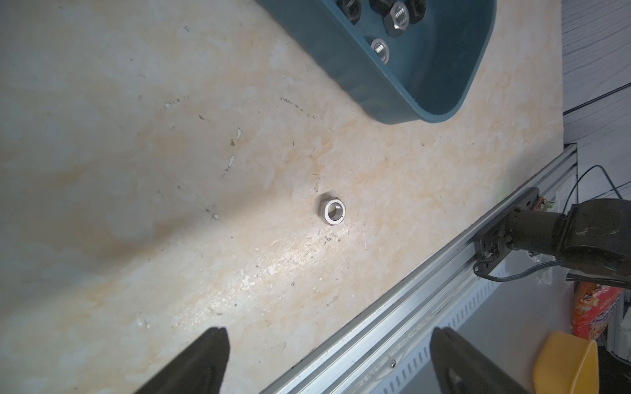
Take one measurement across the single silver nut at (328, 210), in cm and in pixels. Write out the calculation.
Actual size ≈ 2.7 cm
Opposite edges: (318, 210), (345, 211)
Apparent size = √((345 - 318)² + (211 - 210)²) = 27 px
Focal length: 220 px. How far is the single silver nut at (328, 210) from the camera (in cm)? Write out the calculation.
Depth = focal length · actual size / apparent size = 220 · 2.7 / 27 = 22.0 cm
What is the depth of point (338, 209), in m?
0.219
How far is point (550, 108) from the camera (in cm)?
43.0
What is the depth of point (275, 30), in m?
0.181
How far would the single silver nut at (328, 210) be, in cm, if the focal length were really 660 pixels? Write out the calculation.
Depth = focal length · actual size / apparent size = 660 · 2.7 / 27 = 66.0 cm
